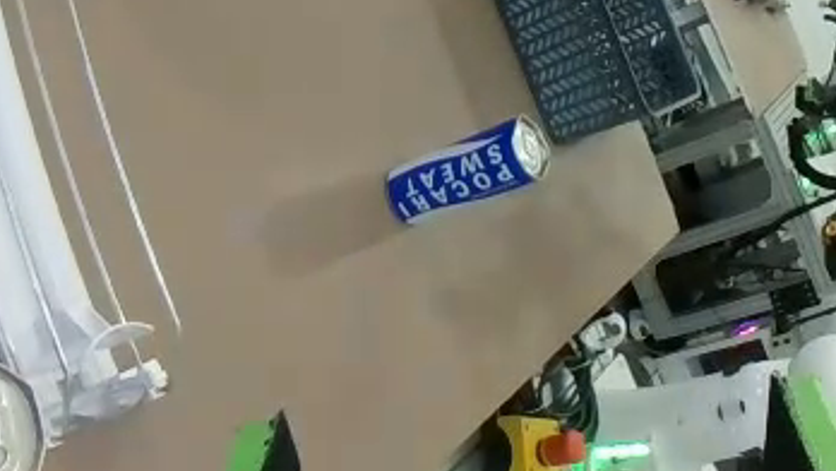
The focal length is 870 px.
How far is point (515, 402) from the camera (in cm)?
96.3
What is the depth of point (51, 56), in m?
0.482
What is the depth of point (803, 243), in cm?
267.1
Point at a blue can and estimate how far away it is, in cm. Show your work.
Pixel: (498, 162)
Edge pixels: (456, 145), (479, 200)
Apparent size = sqrt((479 - 456)^2 + (200 - 145)^2) = 60 px
Actual size ≈ 4.8 cm
Depth = focal length * actual size / apparent size = 870 * 4.8 / 60 = 69.6 cm
